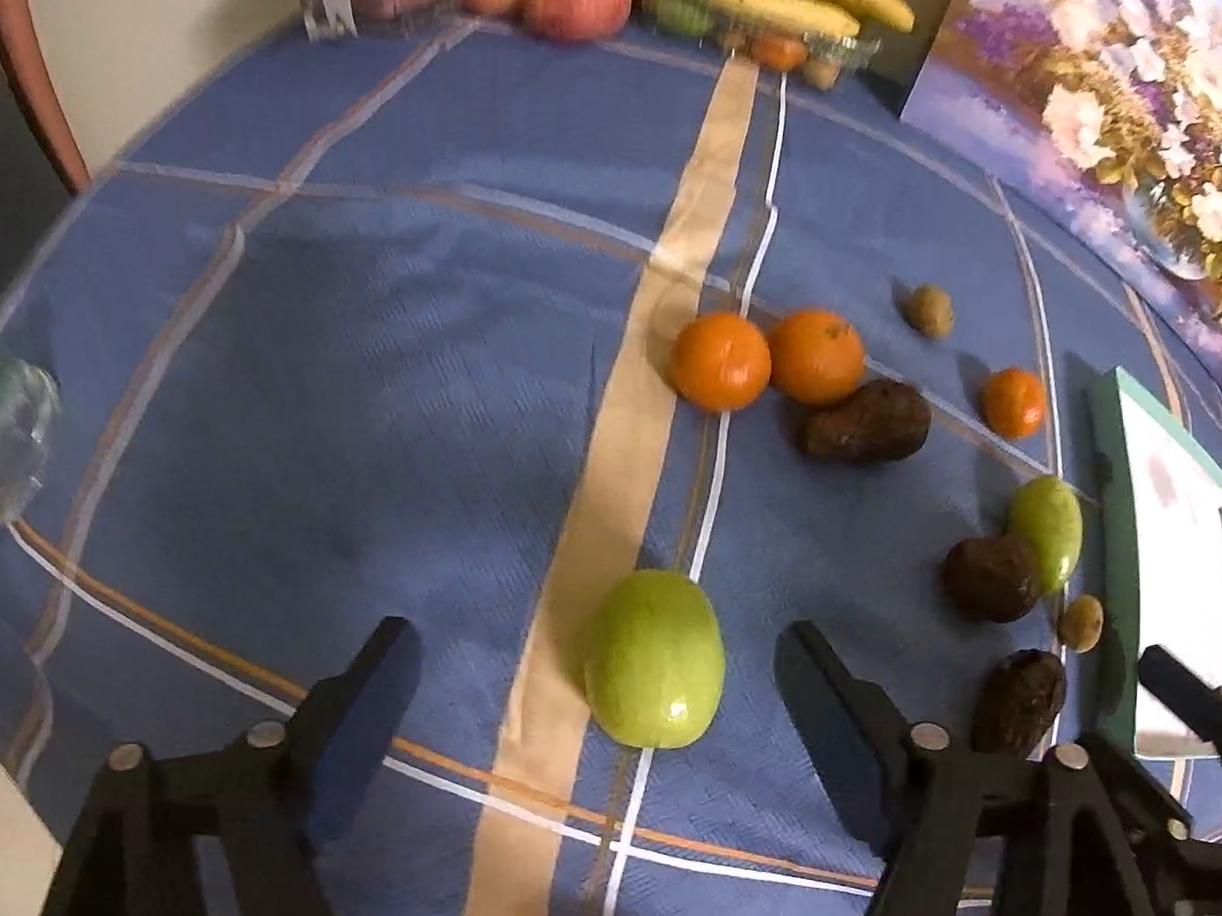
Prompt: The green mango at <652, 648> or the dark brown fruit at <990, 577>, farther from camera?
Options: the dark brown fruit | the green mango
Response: the dark brown fruit

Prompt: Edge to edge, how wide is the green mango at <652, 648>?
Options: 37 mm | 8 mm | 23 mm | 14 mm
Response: 37 mm

